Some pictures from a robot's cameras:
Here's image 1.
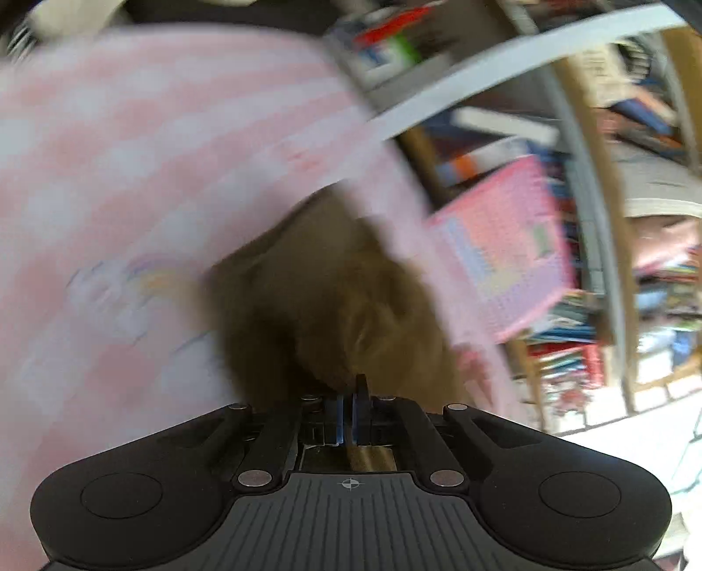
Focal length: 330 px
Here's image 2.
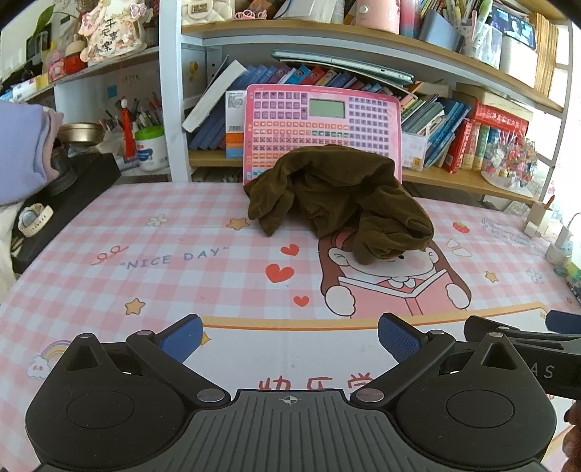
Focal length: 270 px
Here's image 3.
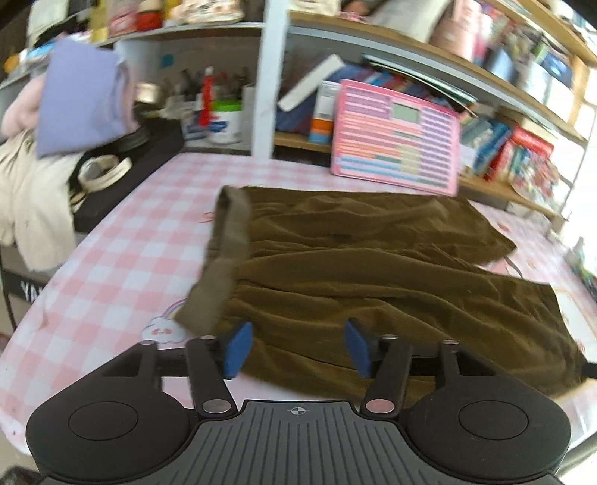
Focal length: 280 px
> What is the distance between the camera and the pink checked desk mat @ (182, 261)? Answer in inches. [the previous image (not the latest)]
12.8 inches.
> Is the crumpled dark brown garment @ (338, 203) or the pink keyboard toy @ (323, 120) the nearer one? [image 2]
The crumpled dark brown garment.
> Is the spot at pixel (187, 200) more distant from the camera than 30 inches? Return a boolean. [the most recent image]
False
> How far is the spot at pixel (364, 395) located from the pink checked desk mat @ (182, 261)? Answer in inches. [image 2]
12.1 inches.
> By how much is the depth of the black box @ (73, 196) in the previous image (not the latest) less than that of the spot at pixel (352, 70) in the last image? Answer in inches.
4.4 inches.
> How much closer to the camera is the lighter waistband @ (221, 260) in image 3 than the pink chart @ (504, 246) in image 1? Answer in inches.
9.1 inches.
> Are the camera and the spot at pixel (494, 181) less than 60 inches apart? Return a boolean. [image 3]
True
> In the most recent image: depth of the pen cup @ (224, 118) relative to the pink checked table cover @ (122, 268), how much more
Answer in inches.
11.6 inches.
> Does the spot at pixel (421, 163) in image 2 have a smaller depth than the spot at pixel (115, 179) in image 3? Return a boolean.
False
